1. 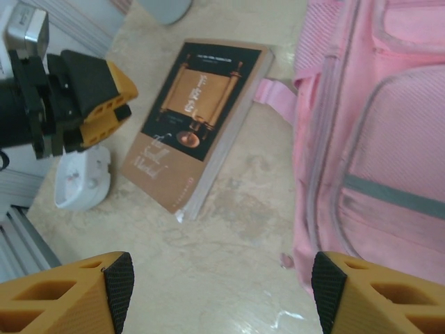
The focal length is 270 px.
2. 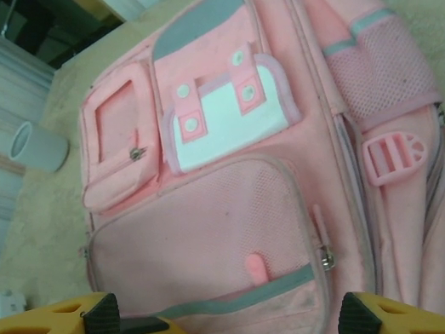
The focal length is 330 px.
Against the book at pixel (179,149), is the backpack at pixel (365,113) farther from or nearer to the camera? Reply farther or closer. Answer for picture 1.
closer
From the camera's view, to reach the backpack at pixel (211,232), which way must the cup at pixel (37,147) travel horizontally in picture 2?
right
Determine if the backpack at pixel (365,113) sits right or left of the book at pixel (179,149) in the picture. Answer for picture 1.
right
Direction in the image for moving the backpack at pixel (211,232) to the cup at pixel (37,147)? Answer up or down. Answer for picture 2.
up
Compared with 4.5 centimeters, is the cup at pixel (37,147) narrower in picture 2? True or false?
False.
